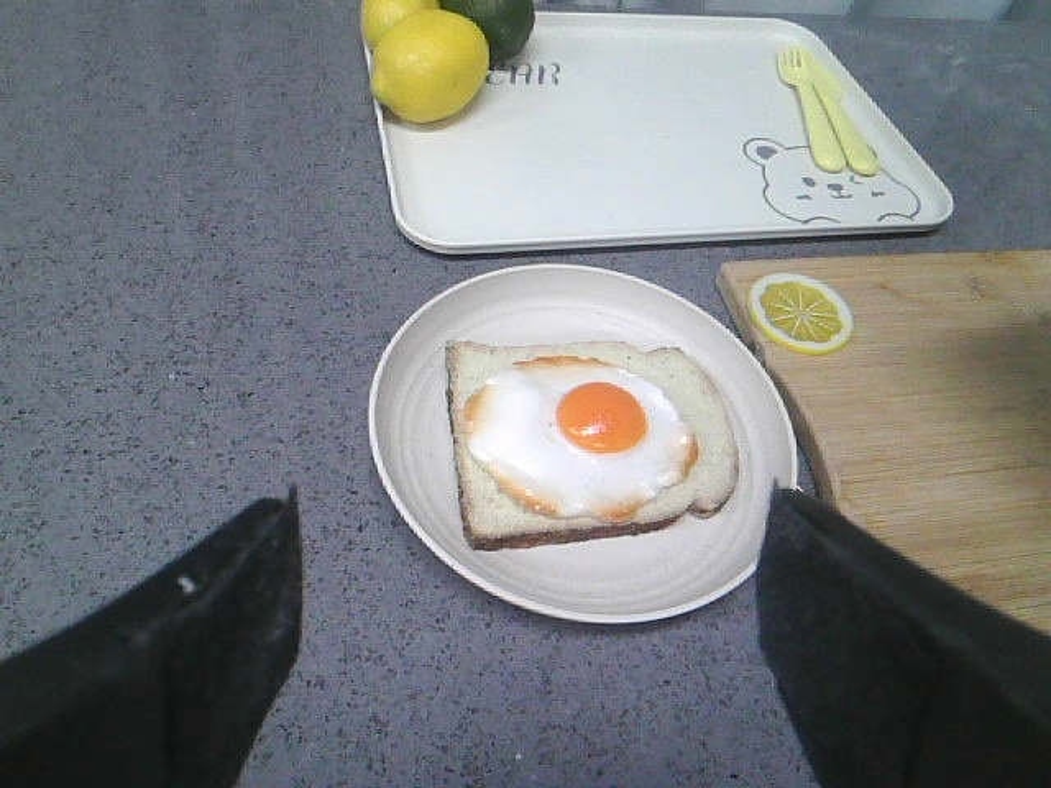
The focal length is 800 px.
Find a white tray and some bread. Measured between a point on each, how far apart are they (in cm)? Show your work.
White tray: pixel (641, 127), depth ~ 57.7 cm
Bread: pixel (498, 521), depth ~ 34.1 cm
Gap across the image ~ 25.2 cm
Depth gap = 57.7 - 34.1 = 23.6 cm
Distance = sqrt(gap across the image**2 + depth gap**2) = sqrt(25.2**2 + 23.6**2) = 34.5 cm
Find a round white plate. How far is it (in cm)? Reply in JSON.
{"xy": [654, 575], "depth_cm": 34.9}
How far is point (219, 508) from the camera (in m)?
0.345
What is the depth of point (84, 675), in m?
0.066
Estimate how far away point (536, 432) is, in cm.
36.3
